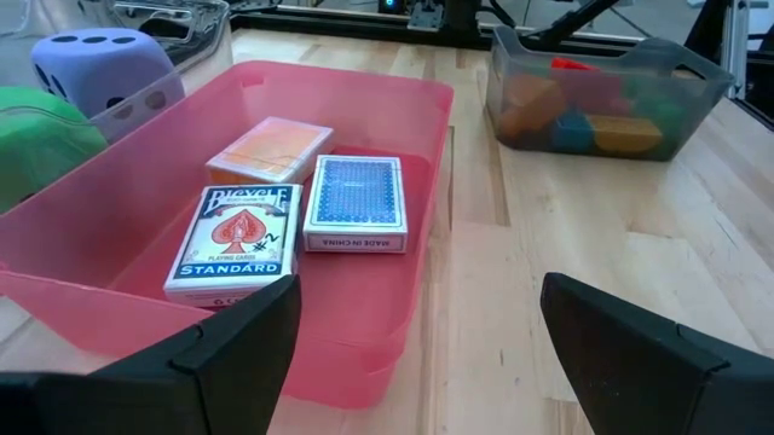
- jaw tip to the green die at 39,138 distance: 0.216 m.
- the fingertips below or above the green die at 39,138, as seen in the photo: Below.
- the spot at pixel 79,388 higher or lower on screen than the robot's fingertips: Lower.
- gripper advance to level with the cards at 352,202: 0.160 m.
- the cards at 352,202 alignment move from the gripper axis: Left by 0.037 m / down by 0.024 m.
